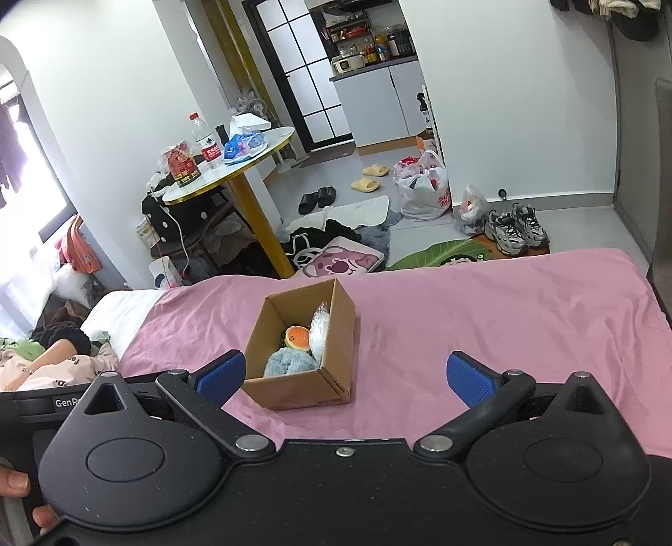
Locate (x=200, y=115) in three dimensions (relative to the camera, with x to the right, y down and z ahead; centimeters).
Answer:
(-76.2, -86.0, 138.0)

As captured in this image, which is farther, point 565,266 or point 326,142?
point 326,142

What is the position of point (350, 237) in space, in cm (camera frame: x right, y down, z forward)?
(2.8, -20.2, 155.9)

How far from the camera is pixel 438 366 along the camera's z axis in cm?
44.0

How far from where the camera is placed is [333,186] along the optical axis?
7.446 feet

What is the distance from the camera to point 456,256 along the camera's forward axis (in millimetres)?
1261

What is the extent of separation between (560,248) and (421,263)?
0.621 m

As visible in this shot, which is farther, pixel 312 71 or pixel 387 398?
pixel 312 71

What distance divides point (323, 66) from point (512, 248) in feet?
8.290

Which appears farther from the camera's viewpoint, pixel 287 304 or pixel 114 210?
pixel 114 210

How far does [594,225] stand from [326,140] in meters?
2.702

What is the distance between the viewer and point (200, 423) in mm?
62

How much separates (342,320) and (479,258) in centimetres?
91.8

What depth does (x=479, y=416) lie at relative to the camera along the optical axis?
6.6cm

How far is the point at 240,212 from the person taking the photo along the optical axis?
5.662 feet

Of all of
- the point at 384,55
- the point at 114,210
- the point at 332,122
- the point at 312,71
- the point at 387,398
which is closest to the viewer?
the point at 387,398

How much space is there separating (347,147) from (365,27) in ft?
4.007

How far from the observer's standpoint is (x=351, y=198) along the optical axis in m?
2.008

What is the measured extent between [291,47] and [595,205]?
288.5cm

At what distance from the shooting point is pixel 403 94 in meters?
2.122

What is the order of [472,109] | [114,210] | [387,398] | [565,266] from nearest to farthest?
[387,398] → [565,266] → [472,109] → [114,210]

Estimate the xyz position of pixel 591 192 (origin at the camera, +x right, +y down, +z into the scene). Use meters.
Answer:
(1.209, -0.413, 1.138)

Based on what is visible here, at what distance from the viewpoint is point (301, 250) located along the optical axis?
1.489m
